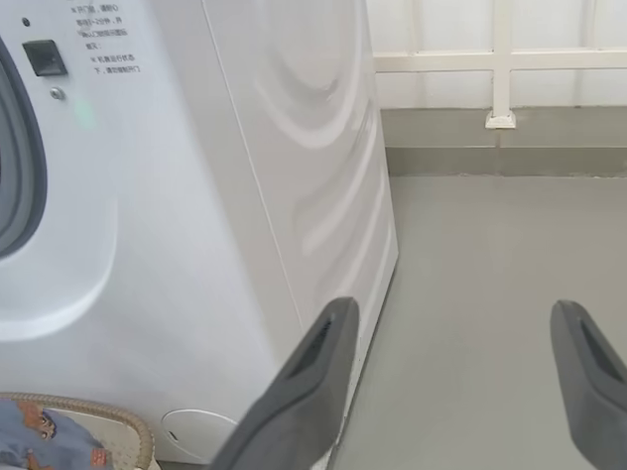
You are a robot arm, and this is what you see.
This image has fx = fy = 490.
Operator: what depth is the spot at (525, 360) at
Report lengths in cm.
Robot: 56.7 centimeters or so.
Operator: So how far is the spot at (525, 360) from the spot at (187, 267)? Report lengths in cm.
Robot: I get 41.9 centimeters.
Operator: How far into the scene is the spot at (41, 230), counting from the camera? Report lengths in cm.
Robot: Its depth is about 43.9 centimeters.
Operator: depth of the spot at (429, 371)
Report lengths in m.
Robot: Estimated at 0.600 meters.
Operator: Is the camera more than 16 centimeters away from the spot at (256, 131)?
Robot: yes
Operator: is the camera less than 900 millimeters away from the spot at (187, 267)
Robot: yes
